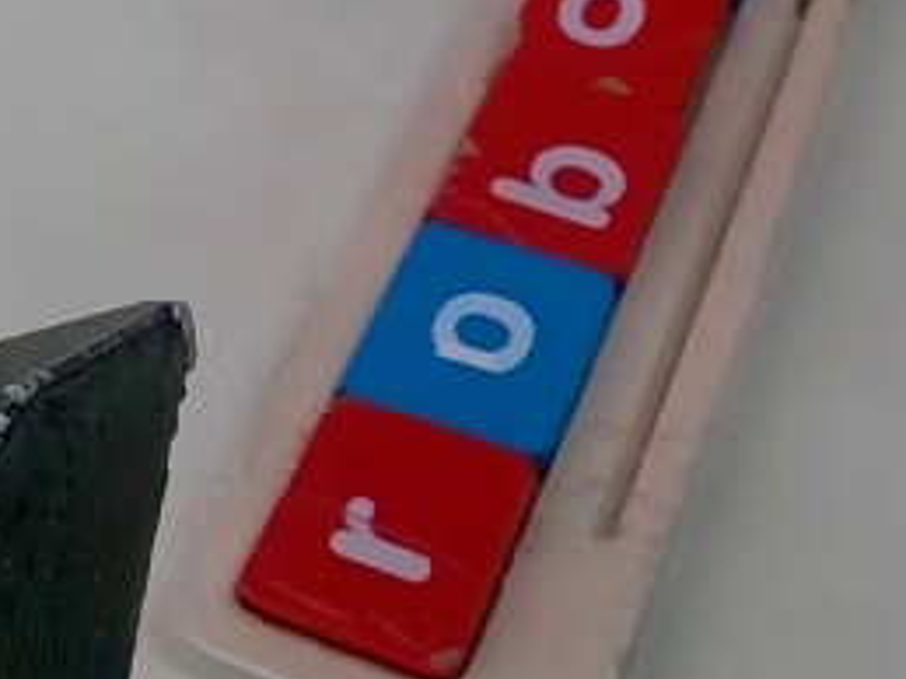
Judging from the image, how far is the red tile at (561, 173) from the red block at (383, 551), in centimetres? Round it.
About 6 centimetres.
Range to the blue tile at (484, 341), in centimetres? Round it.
That's 19 centimetres.
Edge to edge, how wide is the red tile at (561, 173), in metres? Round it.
My estimate is 0.03 metres.
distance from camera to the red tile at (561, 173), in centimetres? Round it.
About 21 centimetres.
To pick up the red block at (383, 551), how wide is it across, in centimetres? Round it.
I'd put it at 3 centimetres.
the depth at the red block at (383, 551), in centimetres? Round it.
I'd estimate 18 centimetres.
